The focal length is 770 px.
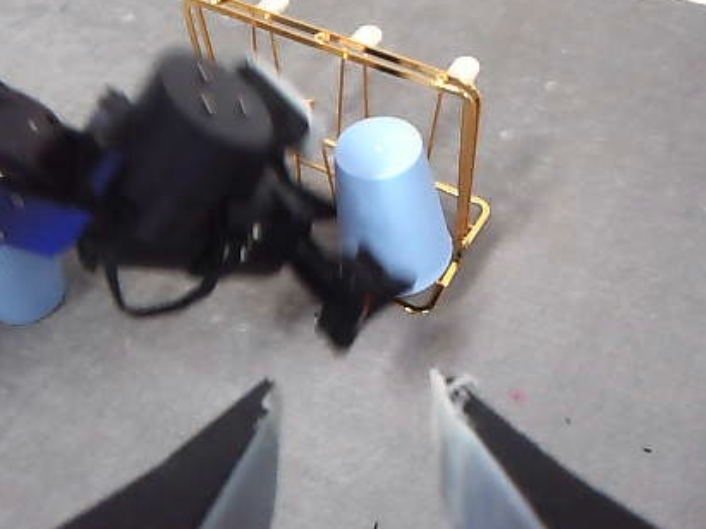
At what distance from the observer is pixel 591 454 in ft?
1.658

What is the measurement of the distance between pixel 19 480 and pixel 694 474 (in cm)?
43.2

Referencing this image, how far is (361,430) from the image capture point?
523mm

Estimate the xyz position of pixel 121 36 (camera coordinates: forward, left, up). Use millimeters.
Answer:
(789, 235, 231)

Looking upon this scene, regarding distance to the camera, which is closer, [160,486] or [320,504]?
[160,486]

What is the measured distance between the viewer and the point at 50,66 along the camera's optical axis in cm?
76.2

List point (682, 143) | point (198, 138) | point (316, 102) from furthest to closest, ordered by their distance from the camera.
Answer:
point (316, 102), point (682, 143), point (198, 138)

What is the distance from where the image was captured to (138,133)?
14.26 inches

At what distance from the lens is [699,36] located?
2.500 feet

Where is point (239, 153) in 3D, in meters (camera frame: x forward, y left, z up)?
(0.363, 0.053, 0.052)

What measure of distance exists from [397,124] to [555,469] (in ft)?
1.334

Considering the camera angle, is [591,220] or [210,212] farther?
[591,220]

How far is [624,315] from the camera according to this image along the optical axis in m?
0.568

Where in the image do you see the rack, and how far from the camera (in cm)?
(322, 36), 51.0 cm

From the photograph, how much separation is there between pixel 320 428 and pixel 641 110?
0.418 meters

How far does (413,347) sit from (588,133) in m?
0.274

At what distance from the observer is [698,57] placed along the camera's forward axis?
741 millimetres

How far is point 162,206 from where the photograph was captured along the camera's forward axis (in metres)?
0.379
